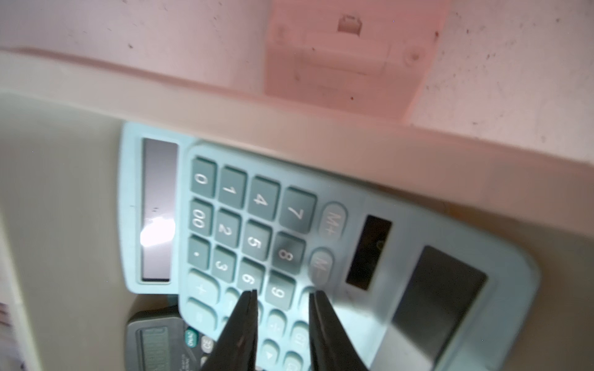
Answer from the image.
[request] Taking the spot at pixel (243, 227) as the reference, how far behind it is the spot at pixel (178, 313) in depth? Tell me briefly.
[reply] by 0.052 meters
[request] Out of the spot at pixel (186, 320) and the spot at pixel (142, 340), which one is the farther away? Answer in a sentence.
[reply] The spot at pixel (142, 340) is further away.
[request] Let me know the depth of the spot at pixel (247, 301). Tell me briefly.
[reply] About 0.084 meters from the camera.
[request] Could you work out the distance between the spot at pixel (281, 47) and the spot at pixel (480, 240)? Answer in a sentence.
[reply] They're about 0.153 meters apart.
[request] how far is the spot at pixel (247, 301) from the spot at pixel (186, 320) in real life
Tell me briefly.
[reply] Around 0.083 meters.
[request] Camera distance of the spot at pixel (281, 47)? Answer in a sentence.
[reply] The spot at pixel (281, 47) sits about 0.150 meters away.
